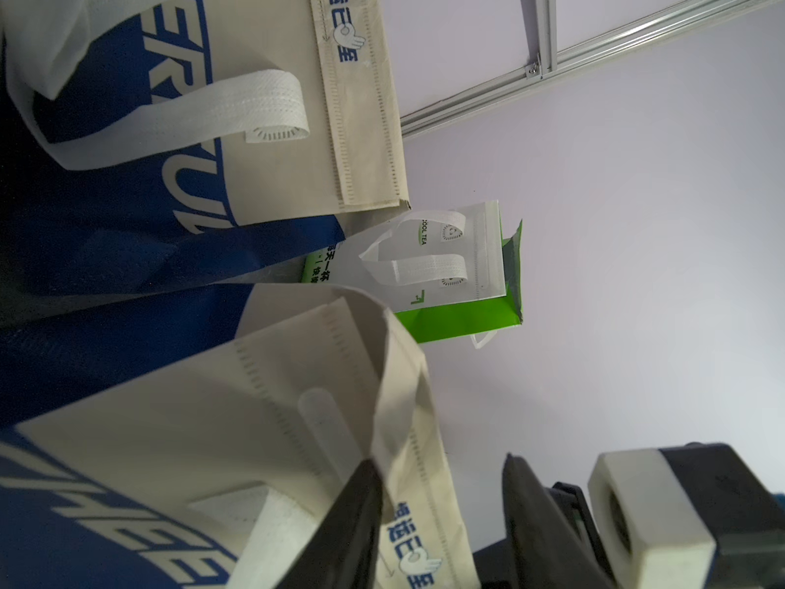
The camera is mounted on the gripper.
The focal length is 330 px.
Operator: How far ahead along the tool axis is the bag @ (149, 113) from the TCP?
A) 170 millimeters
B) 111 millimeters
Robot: B) 111 millimeters
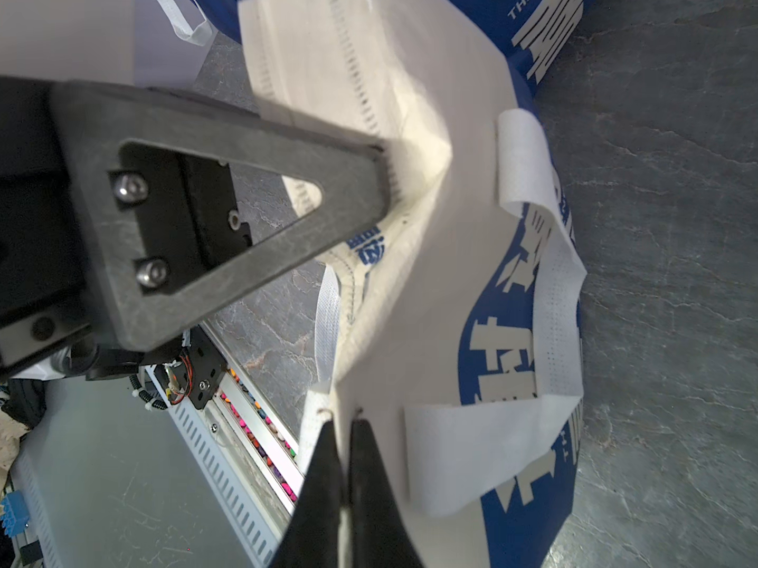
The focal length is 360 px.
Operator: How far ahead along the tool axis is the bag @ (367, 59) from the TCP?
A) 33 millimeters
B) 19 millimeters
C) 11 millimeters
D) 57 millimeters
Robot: A) 33 millimeters
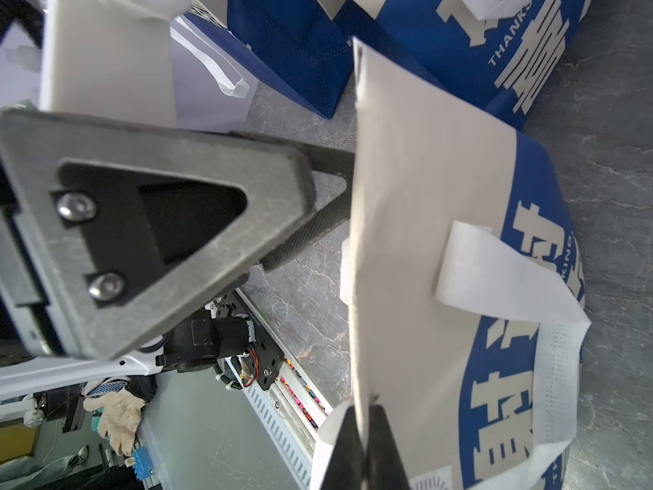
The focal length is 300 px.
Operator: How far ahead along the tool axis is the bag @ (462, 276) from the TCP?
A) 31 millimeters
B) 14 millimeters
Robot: A) 31 millimeters
